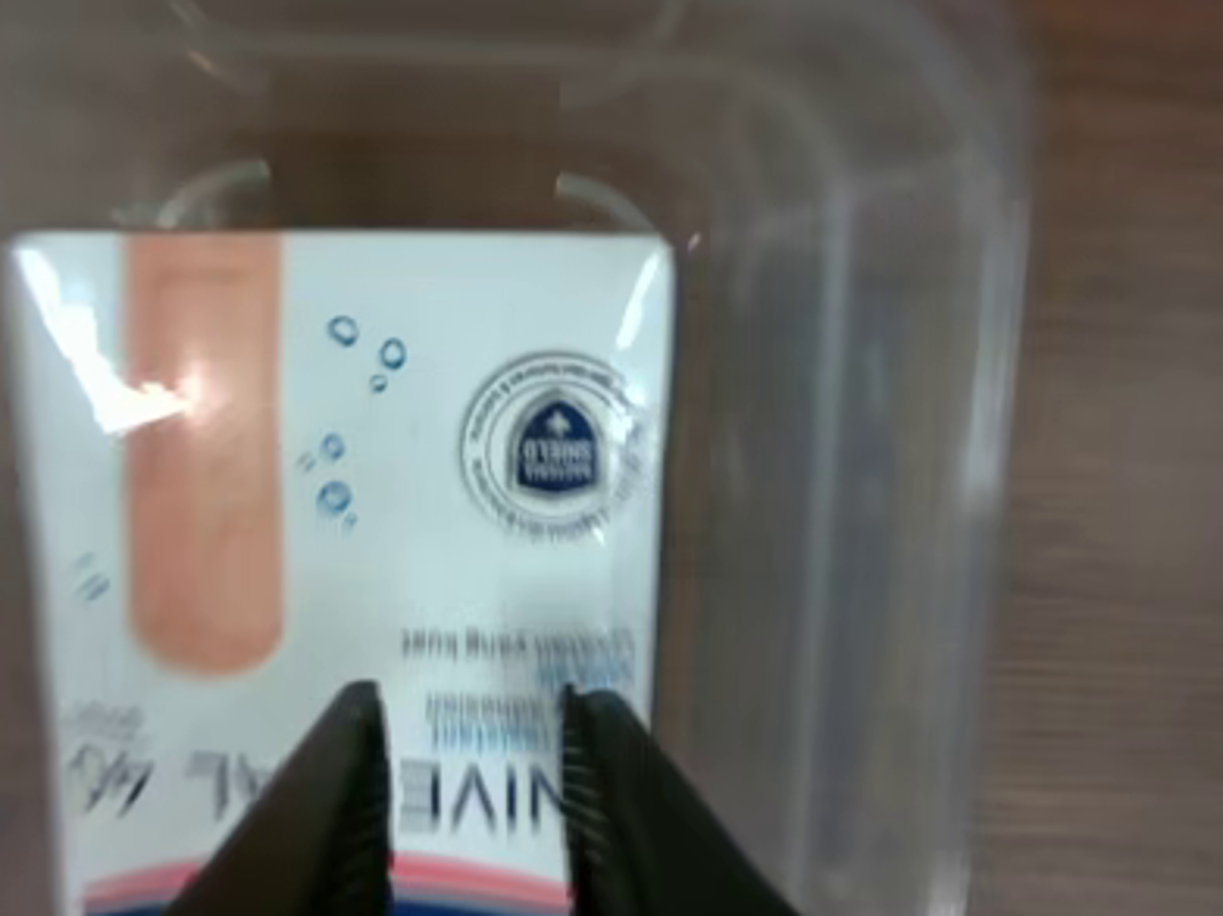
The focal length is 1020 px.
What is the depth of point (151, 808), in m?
0.125
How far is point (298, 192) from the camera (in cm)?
19.6
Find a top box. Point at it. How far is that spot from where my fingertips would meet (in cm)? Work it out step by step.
Where the fingertips would meet: pixel (498, 731), depth: about 9.5 cm
Top box: pixel (355, 429), depth: about 11.9 cm
Ahead = object depth - fingertip depth = 11.9 - 9.5 = 2.4 cm
Right of the fingertips: about -1.7 cm
Down from the fingertips: about -2.7 cm
Straight-line distance = sqrt(ahead^2 + right^2 + down^2) = sqrt(2.4^2 + (-1.7)^2 + (-2.7)^2) = 4.0 cm
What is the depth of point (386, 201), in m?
0.197
